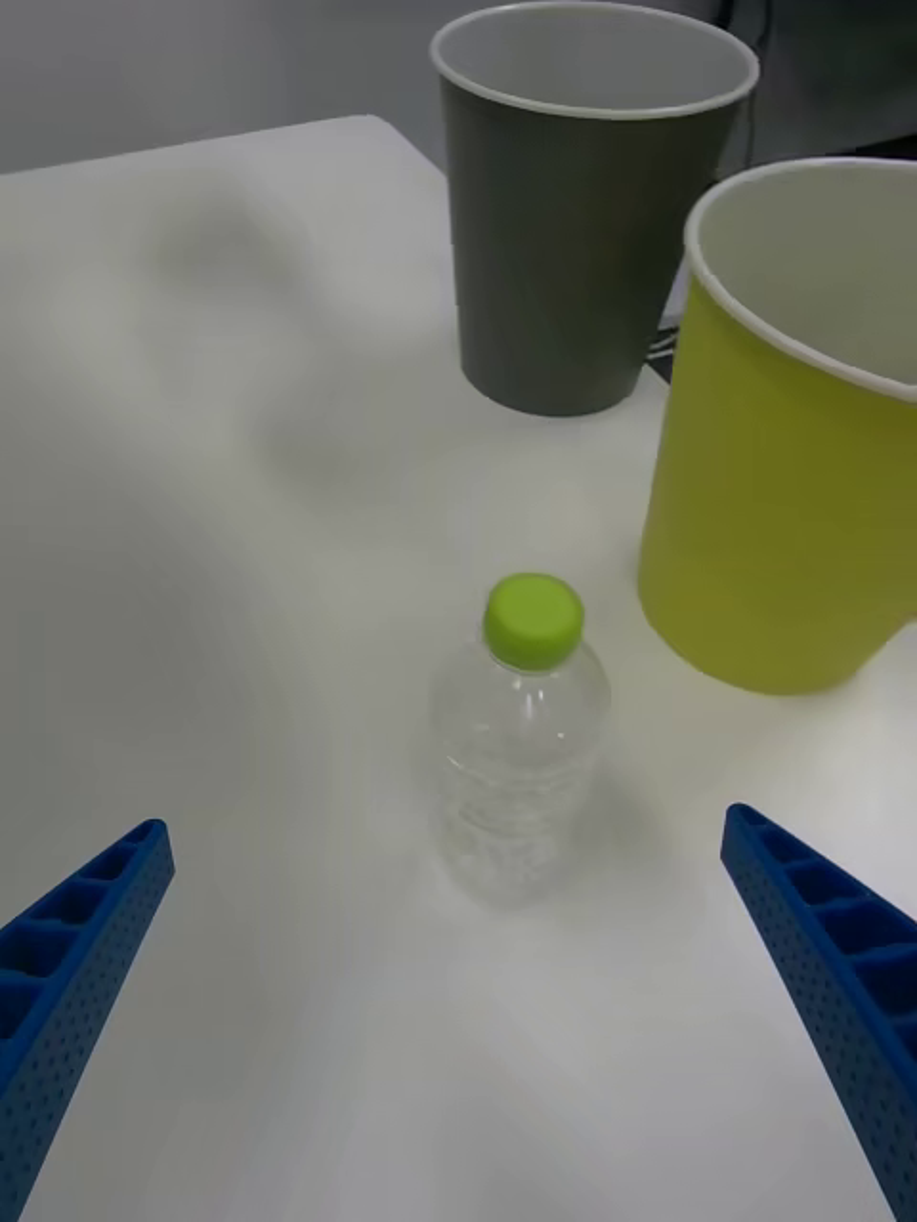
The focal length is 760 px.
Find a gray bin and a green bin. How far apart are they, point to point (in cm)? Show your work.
Gray bin: at (583, 201), depth ≈ 45.8 cm
Green bin: at (793, 430), depth ≈ 30.6 cm
Difference across the image ≈ 18.9 cm
Depth difference = 45.8 - 30.6 = 15.2 cm
Straight-line distance = √(difference across the image² + depth difference²) = √(18.9² + 15.2²) = 24.3 cm
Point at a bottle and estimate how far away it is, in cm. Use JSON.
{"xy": [516, 755], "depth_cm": 25.4}
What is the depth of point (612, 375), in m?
0.59
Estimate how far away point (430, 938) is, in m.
0.37
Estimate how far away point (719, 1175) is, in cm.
31.5
